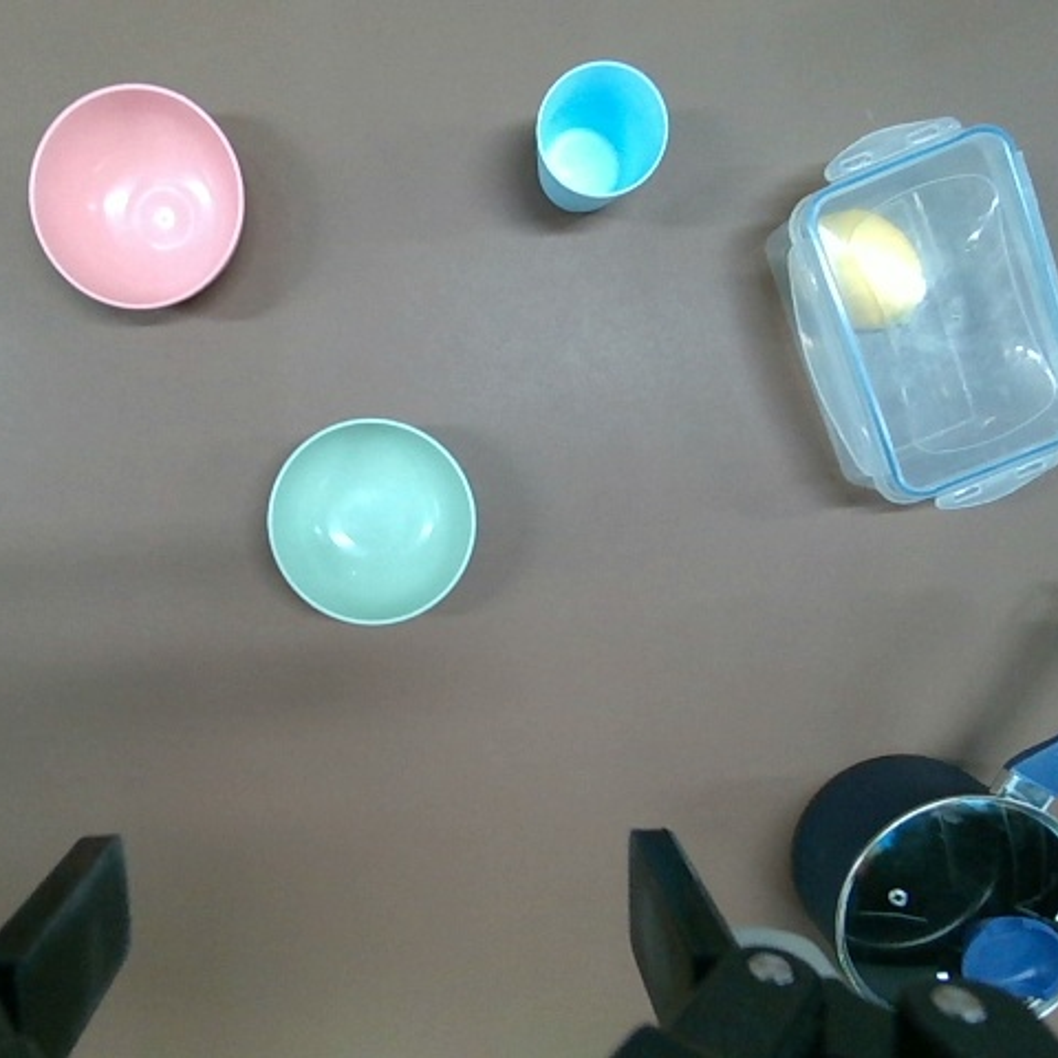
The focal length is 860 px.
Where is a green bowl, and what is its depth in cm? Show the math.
Location: (371, 519)
Edges: (267, 522), (474, 522)
Size in the image = 474 - 267 = 207 px
Physical size ~ 14.1 cm
Depth = focal length * physical size / size in the image = 860 * 14.1 / 207 = 58.6 cm
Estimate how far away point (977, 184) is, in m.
0.532
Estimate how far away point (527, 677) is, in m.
0.623
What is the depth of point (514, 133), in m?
0.568
